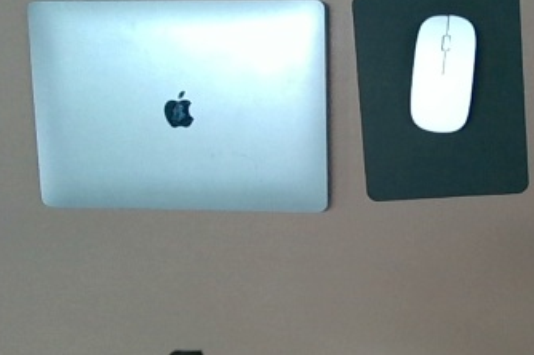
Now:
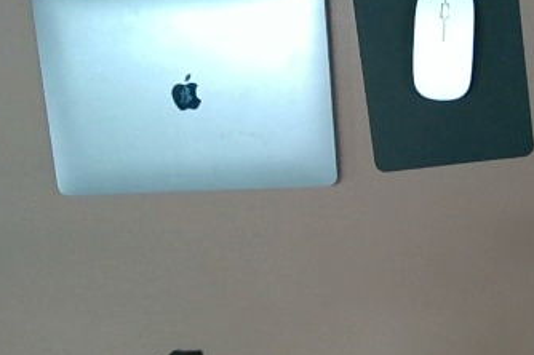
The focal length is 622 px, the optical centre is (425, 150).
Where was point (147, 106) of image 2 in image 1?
[138, 121]
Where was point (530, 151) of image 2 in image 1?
[524, 188]
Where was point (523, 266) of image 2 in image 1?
[511, 303]
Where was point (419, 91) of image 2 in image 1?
[416, 122]
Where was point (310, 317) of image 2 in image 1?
[292, 344]
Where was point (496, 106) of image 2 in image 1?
[492, 141]
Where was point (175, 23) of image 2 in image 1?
[171, 39]
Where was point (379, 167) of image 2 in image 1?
[371, 196]
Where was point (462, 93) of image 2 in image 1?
[459, 126]
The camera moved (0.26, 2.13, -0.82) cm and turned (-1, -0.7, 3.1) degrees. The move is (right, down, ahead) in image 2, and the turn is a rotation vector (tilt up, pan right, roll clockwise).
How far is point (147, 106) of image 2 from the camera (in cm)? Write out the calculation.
In image 1: (138, 121)
Lens distortion: small
With the camera's turn undone = (138, 121) rotated by (1, 0.7, -3.1) degrees = (146, 126)
Shift in y = 126 - 106 = 20 px
Pixels from centre = 126 - 150 = -24 px
Depth = (focal length · move down - pixels from centre · move ahead) / shift = (622 · 2.13 - (-24) · (-0.82)) / 20 = (1324.86 - 19.68) / 20 = 1305.18 / 20 = 65.3 cm
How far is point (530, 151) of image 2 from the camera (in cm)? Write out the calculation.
In image 1: (524, 188)
Lens distortion: small
With the camera's turn undone = (524, 188) rotated by (1, 0.7, -3.1) degrees = (533, 172)
Shift in y = 172 - 151 = 21 px
Pixels from centre = 172 - 150 = 22 px
Depth = (focal length · move down - pixels from centre · move ahead) / shift = (622 · 2.13 - 22 · (-0.82)) / 21 = (1324.86 - (-18.04)) / 21 = 1342.9 / 21 = 63.9 cm
